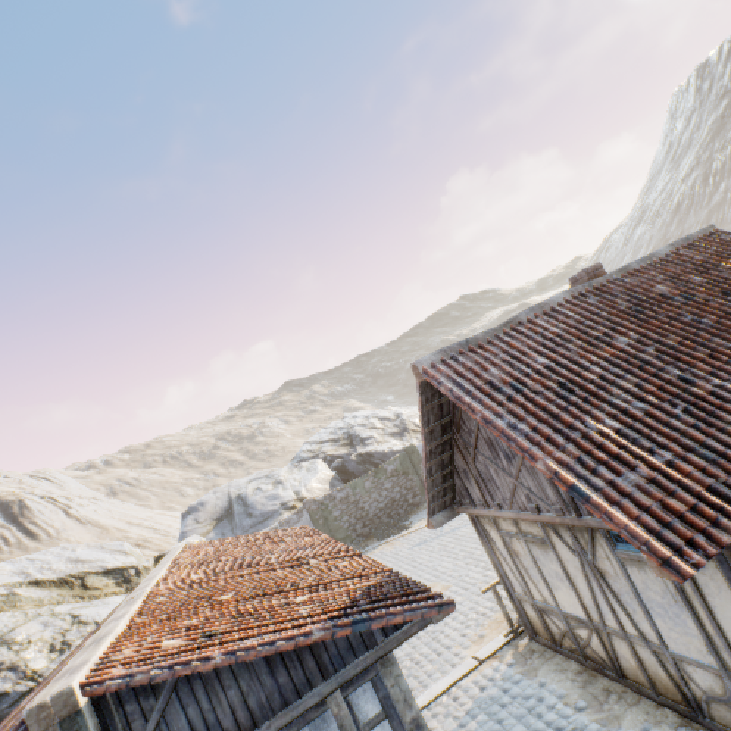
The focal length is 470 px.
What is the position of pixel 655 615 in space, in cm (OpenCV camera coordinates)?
(386, 334, 633)

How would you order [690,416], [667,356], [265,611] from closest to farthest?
[690,416], [265,611], [667,356]

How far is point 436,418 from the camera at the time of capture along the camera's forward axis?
834 cm

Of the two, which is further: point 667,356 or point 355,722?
point 667,356

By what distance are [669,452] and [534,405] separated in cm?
163

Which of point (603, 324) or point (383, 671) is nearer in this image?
point (383, 671)

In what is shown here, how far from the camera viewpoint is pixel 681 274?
28.9 ft

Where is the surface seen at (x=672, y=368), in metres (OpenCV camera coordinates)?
(4.40, 0.05, 6.77)

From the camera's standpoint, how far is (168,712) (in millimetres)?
4954

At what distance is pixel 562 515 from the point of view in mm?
6732

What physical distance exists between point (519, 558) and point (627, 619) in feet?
7.47

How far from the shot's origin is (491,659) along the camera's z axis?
9851 millimetres

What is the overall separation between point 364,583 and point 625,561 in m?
3.79

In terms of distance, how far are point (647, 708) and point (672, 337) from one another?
5.50 meters

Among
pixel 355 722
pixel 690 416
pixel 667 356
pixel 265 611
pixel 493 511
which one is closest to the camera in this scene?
pixel 355 722

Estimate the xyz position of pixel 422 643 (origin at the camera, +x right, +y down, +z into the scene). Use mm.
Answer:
(1432, 6948, 11800)

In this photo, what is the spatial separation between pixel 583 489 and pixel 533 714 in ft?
17.0

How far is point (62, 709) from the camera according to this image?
4535mm

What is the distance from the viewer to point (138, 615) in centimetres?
721

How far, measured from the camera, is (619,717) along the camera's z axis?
23.2 feet

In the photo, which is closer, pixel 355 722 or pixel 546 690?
pixel 355 722

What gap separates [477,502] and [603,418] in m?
3.56

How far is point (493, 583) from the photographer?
10.3 metres
